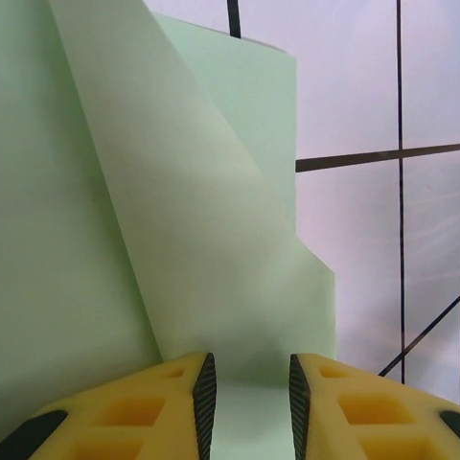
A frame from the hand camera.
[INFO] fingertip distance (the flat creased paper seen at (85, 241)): 5 cm
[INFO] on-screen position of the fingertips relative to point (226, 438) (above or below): above
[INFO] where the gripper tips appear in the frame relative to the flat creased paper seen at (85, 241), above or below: below
